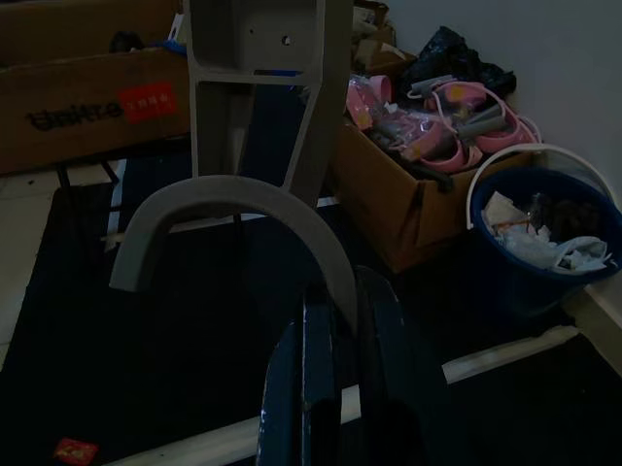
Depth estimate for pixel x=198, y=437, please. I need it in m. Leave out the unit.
0.796
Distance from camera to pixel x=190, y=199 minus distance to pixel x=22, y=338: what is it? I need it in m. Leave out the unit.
-0.864
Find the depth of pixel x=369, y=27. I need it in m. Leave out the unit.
1.474
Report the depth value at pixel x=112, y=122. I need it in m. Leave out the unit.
0.766
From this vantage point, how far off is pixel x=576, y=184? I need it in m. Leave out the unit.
0.858
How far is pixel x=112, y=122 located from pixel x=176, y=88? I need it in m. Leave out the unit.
0.140
